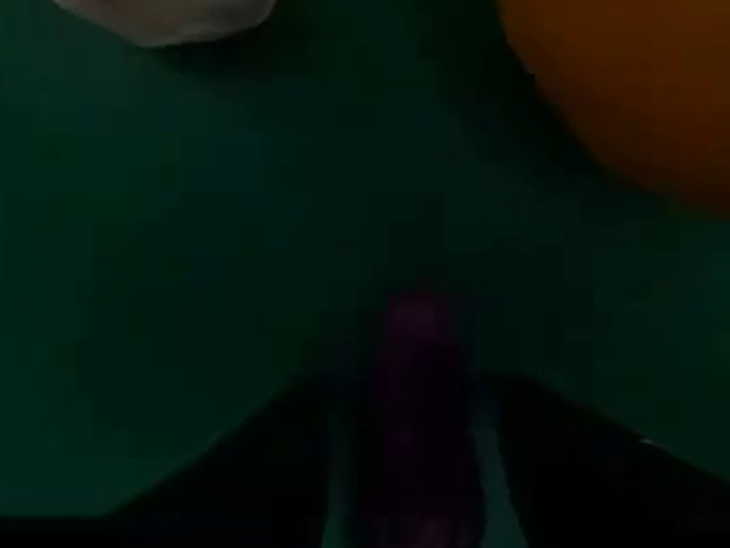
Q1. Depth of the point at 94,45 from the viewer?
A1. The depth is 10.1 centimeters.

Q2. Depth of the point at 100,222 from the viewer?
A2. The depth is 10.6 centimeters.

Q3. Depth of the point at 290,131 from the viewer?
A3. The depth is 10.4 centimeters.

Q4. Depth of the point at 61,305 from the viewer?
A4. The depth is 10.8 centimeters.

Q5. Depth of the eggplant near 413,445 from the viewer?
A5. The depth is 9.5 centimeters.

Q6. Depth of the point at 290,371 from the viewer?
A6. The depth is 11.2 centimeters.

